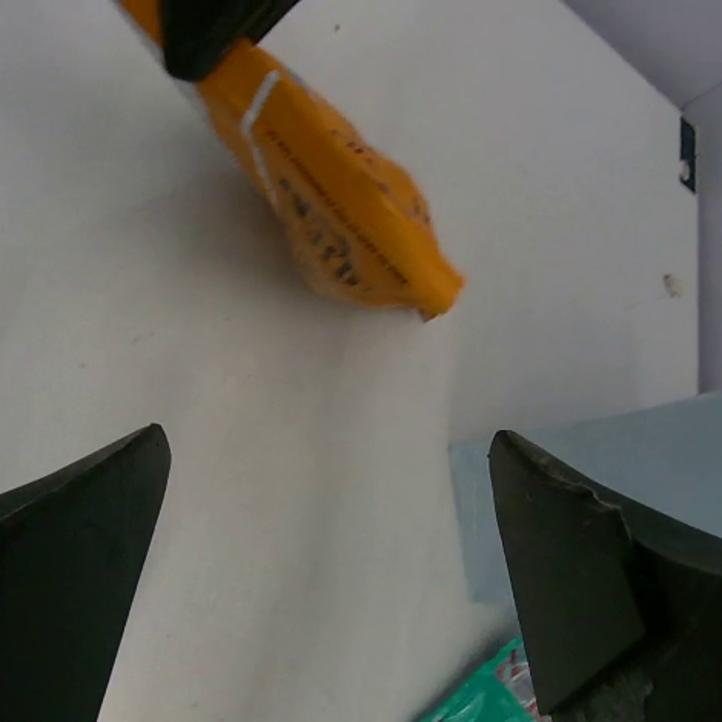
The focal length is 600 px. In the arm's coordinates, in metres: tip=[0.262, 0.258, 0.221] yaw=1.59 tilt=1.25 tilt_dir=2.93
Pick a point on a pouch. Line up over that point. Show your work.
Pouch: at (483, 707)
Spot straight below the gripper: (123, 501)
Error right in the image ≈ 0.227 m
Error up in the image ≈ -0.118 m
Image right, in the arm's axes = (cos(yaw), sin(yaw)) = (cos(1.59), sin(1.59)) = (-0.019, 1.000)
Image up, in the arm's axes = (-sin(yaw), cos(yaw)) = (-1.000, -0.019)
Move = error right × image right + error up × image up = 0.227 × (-0.019, 1.000) + (-0.118) × (-1.000, -0.019) = (0.114, 0.229) m
Target = tip + move = (0.262, 0.258) + (0.114, 0.229) = (0.376, 0.487) m
Length of the move = √(0.114² + 0.229²) = 0.256 m
Already lined up (within 0.02 m)? 0.256 ≥ 0.02, so no
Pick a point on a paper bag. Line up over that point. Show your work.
Paper bag: at (659, 476)
Spot straight below the gripper: (123, 501)
Error right in the image ≈ 0.218 m
Error up in the image ≈ 0.013 m
Image right, in the arm's axes = (cos(yaw), sin(yaw)) = (cos(1.59), sin(1.59)) = (-0.019, 1.000)
Image up, in the arm's axes = (-sin(yaw), cos(yaw)) = (-1.000, -0.019)
Move = error right × image right + error up × image up = 0.218 × (-0.019, 1.000) + 0.013 × (-1.000, -0.019) = (-0.017, 0.218) m
Target = tip + move = (0.262, 0.258) + (-0.017, 0.218) = (0.245, 0.476) m
Length of the move = √((-0.017)² + 0.218²) = 0.219 m
Already lined up (within 0.02 m)? 0.219 ≥ 0.02, so no
